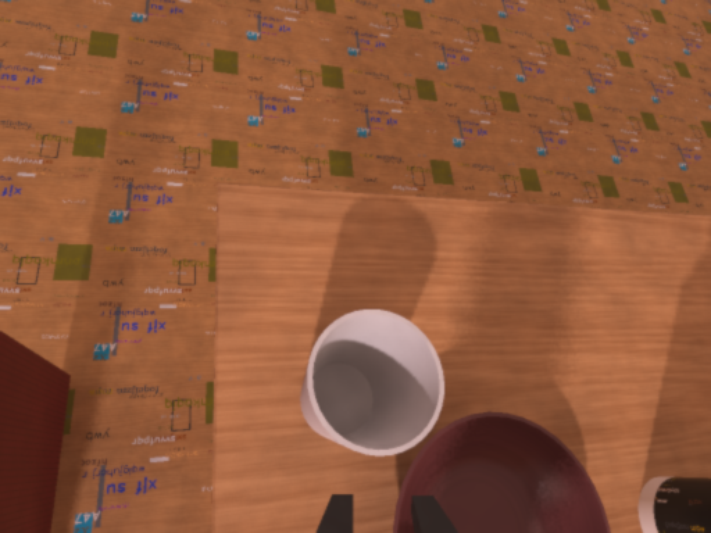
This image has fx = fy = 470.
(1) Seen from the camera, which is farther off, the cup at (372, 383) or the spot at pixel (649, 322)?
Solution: The spot at pixel (649, 322), it's more distant.
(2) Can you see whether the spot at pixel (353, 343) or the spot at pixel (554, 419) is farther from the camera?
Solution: My answer is the spot at pixel (554, 419).
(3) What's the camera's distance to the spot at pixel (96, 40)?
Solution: The depth is 149.1 centimeters.
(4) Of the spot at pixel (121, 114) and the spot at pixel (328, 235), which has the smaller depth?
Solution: The spot at pixel (328, 235) is the nearer one.
